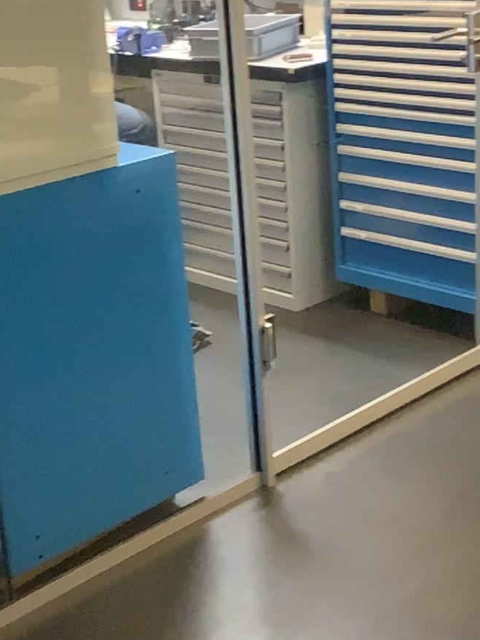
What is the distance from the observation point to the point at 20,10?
7.59 feet

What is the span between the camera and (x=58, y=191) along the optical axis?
249 centimetres

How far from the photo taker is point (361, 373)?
369cm

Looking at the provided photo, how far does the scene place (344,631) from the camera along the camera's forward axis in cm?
245

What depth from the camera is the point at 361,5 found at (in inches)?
150

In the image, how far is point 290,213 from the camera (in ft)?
13.8

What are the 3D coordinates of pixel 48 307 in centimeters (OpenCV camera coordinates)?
(-42, -3, 254)

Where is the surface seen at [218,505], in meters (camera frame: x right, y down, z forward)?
(-0.05, 0.47, 2.97)

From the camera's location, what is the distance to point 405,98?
378cm

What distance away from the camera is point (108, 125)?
2.56 meters

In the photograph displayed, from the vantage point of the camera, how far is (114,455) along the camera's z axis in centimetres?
277
